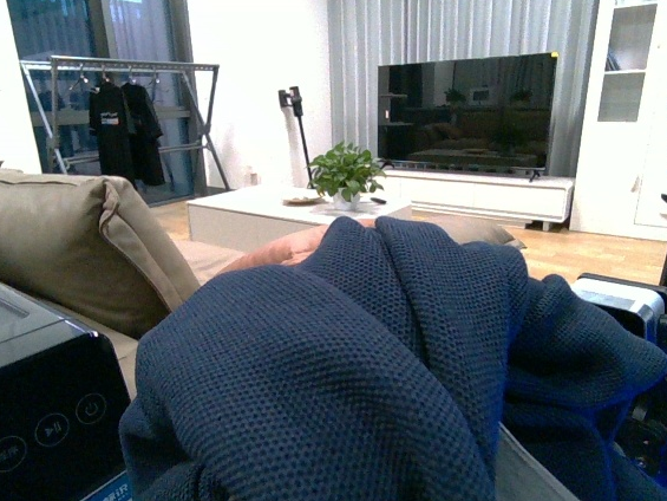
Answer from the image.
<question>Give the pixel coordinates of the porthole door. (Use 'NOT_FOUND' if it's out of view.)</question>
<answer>NOT_FOUND</answer>
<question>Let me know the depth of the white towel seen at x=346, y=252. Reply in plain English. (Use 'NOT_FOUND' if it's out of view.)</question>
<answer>NOT_FOUND</answer>
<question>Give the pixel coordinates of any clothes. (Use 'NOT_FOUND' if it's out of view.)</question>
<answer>x=339, y=368</answer>
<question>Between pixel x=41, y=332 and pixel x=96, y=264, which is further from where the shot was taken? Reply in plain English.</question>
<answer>Pixel x=96, y=264, I'd say.</answer>
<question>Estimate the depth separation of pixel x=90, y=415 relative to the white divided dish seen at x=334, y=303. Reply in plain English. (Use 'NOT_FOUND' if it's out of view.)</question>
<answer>NOT_FOUND</answer>
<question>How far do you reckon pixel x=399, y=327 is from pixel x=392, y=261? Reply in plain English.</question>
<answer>About 0.6in apart.</answer>
